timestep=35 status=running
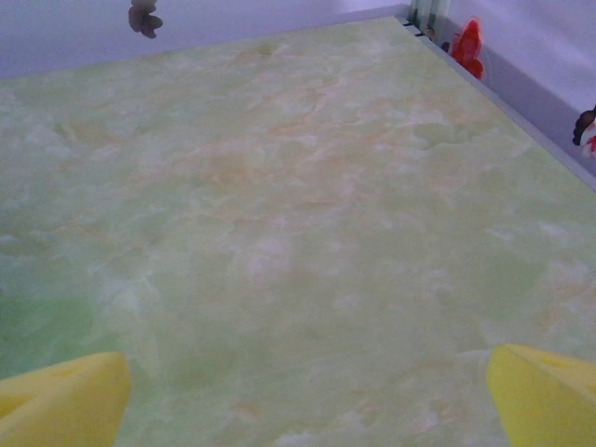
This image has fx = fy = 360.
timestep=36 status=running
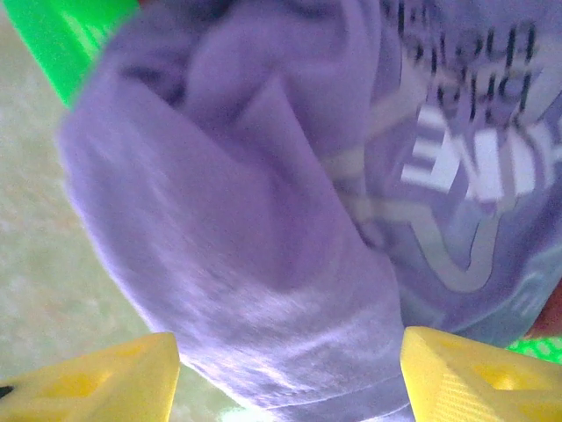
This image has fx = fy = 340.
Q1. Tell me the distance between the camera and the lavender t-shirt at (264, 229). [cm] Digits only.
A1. 11.4

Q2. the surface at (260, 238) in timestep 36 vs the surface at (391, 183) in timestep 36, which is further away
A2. surface at (391, 183) in timestep 36

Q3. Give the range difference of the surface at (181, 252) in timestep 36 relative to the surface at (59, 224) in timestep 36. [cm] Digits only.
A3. -17.6

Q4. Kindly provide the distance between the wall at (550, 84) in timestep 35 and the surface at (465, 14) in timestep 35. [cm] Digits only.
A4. 13.5

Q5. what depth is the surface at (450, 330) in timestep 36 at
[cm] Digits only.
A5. 18.1

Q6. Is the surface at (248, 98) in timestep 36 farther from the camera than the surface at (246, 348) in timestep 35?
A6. no

